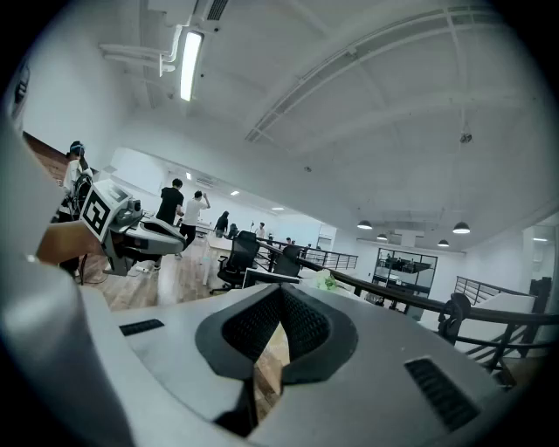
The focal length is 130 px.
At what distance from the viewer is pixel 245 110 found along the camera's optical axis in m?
2.290

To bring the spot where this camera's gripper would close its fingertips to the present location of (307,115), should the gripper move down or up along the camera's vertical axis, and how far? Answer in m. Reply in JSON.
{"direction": "up", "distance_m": 2.208}

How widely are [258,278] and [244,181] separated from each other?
10.241ft

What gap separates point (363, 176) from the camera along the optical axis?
141.52 inches

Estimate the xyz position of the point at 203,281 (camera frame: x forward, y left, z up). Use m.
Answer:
(2.207, 1.483, -1.166)

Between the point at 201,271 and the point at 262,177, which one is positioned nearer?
the point at 201,271

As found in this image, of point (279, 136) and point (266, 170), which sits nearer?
point (279, 136)

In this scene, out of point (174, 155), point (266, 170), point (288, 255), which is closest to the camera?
point (288, 255)

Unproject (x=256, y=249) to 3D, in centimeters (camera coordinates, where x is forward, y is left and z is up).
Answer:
(239.1, 45.6, -52.2)

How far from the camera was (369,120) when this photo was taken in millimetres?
1839

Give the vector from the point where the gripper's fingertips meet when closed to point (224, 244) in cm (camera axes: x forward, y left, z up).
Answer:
(250.7, 118.3, -44.6)

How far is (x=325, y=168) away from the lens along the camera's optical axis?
389.1 cm

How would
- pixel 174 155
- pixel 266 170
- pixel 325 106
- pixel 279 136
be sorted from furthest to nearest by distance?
pixel 266 170, pixel 279 136, pixel 174 155, pixel 325 106

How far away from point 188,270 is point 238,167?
284.0cm

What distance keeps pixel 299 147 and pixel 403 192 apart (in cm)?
357.8

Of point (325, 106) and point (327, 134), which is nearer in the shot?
point (325, 106)

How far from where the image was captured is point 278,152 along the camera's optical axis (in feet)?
12.198

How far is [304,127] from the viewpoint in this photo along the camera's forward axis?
2582 millimetres

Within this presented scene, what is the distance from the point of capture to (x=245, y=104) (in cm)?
213.5

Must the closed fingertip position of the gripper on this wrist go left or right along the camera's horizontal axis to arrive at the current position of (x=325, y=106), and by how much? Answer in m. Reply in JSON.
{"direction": "right", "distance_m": 0.822}

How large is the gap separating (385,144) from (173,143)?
4.769 meters

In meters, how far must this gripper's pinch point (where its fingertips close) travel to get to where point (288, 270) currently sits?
1.454

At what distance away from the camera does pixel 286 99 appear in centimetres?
186.1

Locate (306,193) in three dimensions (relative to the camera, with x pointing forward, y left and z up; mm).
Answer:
(4516, -876, 969)

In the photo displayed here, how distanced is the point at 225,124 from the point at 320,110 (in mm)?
2315

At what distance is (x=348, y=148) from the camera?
280.6 cm

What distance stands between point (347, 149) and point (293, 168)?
1.740 m
